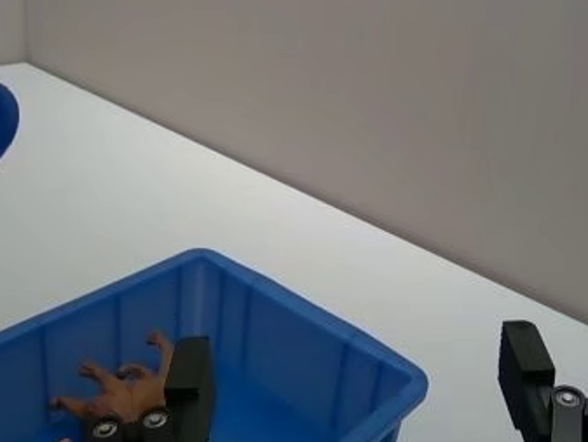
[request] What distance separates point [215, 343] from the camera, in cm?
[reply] Depth: 45 cm.
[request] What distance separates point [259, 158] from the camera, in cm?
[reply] Depth: 74 cm.
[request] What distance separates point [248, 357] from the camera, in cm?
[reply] Depth: 44 cm.
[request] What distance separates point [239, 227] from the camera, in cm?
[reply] Depth: 62 cm.
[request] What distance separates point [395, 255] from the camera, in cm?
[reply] Depth: 60 cm.
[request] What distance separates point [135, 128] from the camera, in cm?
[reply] Depth: 79 cm.
